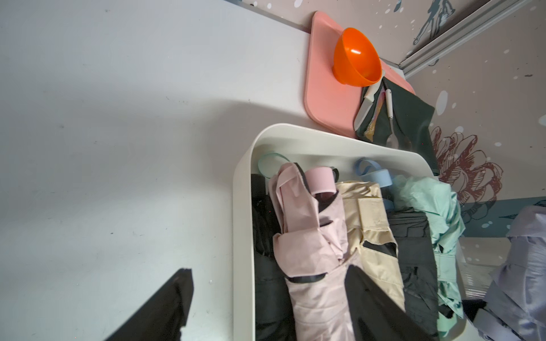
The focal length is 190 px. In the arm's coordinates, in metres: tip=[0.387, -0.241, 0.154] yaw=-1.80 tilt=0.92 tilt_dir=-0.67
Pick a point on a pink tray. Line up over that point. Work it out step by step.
Pink tray: at (332, 100)
Where the gripper would land: (207, 254)
Error right in the picture ≈ 0.217 m
Error up in the picture ≈ 0.259 m
Picture right, in the arm's axes = (cos(yaw), sin(yaw)) = (cos(-1.80), sin(-1.80)) = (-0.227, -0.974)
Picture up, in the arm's axes = (-sin(yaw), cos(yaw)) = (0.974, -0.227)
Move = error right × picture right + error up × picture up = 0.217 × (-0.227, -0.974) + 0.259 × (0.974, -0.227) = (0.203, -0.270) m
New position = tip + move = (0.387, -0.241) + (0.203, -0.270) = (0.590, -0.511) m
Length of the move = √(0.203² + (-0.270)²) = 0.338 m
Lined up to begin with (within 0.02 m)? 0.338 ≥ 0.02, so no
